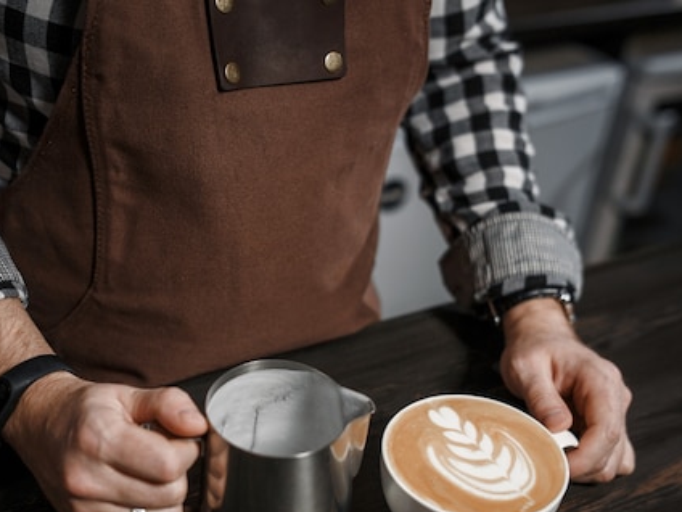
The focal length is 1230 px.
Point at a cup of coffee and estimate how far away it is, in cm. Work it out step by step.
Pixel: (472, 475)
Endpoints: (382, 458), (565, 491)
Apparent span = √((565 − 382)² + (491 − 458)²) = 186 px
True span ≈ 10.4 cm
Distance from the camera = focal length × true span ÷ apparent span = 1230 × 10.4 ÷ 186 = 68.8 cm
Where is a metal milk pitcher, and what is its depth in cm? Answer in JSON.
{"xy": [280, 475], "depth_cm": 62.0}
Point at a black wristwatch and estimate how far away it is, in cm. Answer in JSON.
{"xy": [13, 393], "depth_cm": 72.9}
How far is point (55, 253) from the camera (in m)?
0.857
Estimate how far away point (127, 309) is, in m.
0.859
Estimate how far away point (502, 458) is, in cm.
70.2
